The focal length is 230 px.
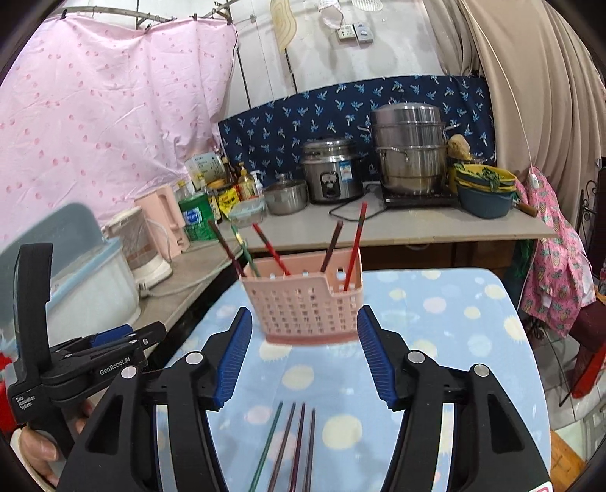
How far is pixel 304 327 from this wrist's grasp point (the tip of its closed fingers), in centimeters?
26.4

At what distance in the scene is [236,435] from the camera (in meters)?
0.254

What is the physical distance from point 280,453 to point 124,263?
476 millimetres

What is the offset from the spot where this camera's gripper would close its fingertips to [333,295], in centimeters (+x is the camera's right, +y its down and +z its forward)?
(4.1, 2.3, 20.8)

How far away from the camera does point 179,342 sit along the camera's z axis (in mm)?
483

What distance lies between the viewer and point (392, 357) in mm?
77

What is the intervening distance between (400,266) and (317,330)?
1.582 ft

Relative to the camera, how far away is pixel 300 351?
38.5cm

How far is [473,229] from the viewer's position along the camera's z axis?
1.824 feet

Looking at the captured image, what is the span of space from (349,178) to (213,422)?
2.893 feet

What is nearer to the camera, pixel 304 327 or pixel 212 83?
pixel 304 327

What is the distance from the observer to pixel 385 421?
0.777 ft

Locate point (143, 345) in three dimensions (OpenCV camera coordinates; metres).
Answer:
(-0.136, 0.077, 0.152)

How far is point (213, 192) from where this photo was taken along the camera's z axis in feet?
3.335

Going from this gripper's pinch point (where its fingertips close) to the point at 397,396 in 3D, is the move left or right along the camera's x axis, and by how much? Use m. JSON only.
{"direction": "right", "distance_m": 0.029}

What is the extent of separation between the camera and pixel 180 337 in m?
0.488

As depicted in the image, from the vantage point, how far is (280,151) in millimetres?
1159

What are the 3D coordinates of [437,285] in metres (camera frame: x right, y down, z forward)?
(0.284, 0.067, 0.443)

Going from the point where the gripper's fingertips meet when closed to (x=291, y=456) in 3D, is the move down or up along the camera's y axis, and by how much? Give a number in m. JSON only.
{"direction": "down", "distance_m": 0.224}

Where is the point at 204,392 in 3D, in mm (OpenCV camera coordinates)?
(-33, 45, 62)

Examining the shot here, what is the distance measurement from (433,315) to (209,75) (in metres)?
1.391

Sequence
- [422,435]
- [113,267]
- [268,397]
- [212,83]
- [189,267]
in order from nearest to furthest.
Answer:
[422,435] → [268,397] → [113,267] → [189,267] → [212,83]

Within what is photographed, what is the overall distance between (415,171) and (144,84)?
114.9 cm

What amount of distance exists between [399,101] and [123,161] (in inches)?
46.56

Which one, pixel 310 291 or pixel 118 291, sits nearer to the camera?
pixel 310 291

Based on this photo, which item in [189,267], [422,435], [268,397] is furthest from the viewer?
[189,267]

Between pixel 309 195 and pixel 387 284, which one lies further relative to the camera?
pixel 309 195
